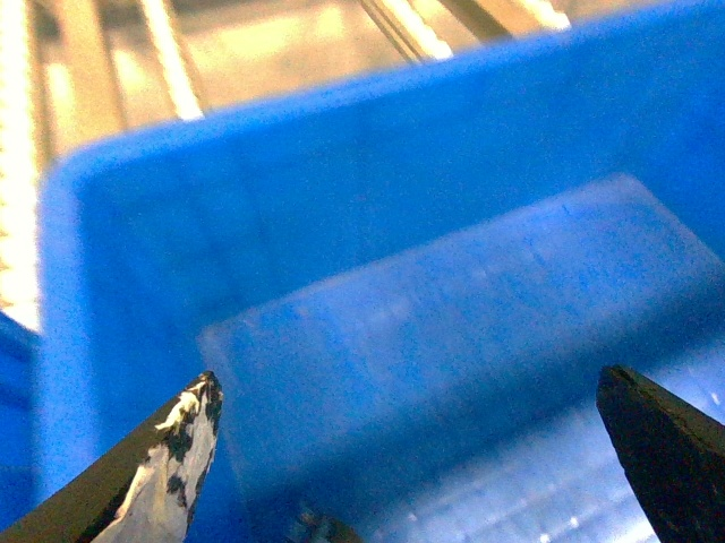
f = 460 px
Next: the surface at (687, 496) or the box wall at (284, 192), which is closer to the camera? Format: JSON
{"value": "surface at (687, 496)"}

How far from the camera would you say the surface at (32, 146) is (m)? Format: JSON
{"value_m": 0.444}

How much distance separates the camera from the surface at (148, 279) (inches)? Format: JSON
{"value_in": 9.6}

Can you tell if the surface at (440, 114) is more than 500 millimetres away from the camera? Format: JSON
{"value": false}

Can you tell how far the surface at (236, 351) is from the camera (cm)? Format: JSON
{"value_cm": 30.8}

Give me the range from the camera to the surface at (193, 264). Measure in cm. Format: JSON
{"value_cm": 25.8}

